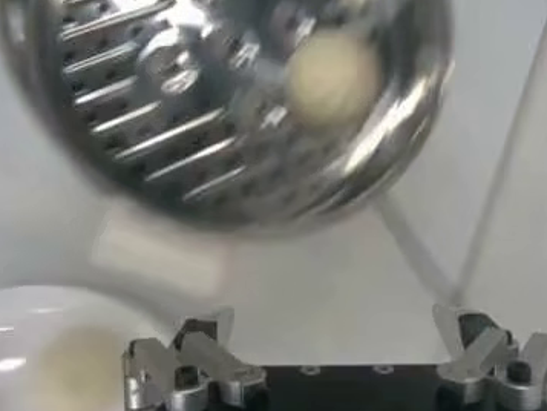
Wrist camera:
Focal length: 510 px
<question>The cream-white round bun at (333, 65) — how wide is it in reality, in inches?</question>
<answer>2.7in</answer>
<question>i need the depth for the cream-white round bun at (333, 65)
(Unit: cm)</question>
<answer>37.2cm</answer>
